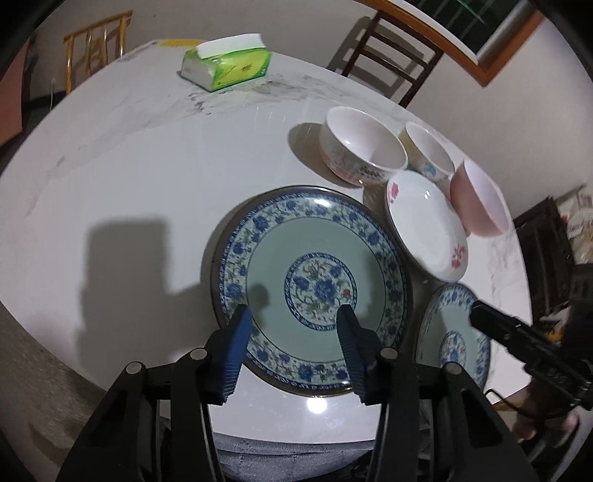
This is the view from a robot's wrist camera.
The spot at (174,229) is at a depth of nineteen centimetres.
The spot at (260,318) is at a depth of eighteen centimetres.
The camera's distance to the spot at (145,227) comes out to eighteen centimetres.
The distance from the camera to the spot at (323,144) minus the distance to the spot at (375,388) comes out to eighteen centimetres.
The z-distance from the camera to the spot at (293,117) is thirty-one centimetres.
